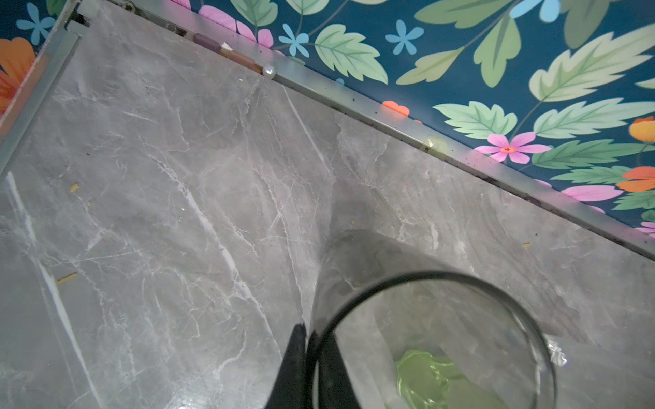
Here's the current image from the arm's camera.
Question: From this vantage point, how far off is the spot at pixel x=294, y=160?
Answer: That's 8.8 inches.

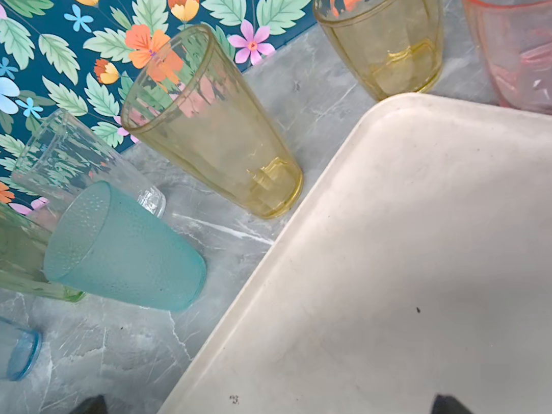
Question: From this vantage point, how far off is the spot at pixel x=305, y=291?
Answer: That's 10.1 inches.

